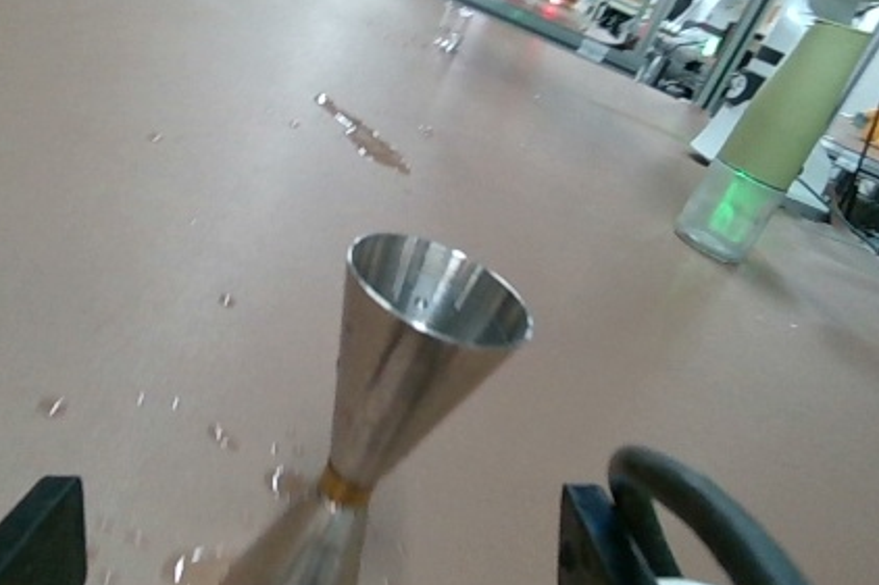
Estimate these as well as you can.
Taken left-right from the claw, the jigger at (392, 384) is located 1.5cm right.
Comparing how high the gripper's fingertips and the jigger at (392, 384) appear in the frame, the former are lower.
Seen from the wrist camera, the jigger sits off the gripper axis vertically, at 2.3cm up.
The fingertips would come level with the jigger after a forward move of 2.1cm.
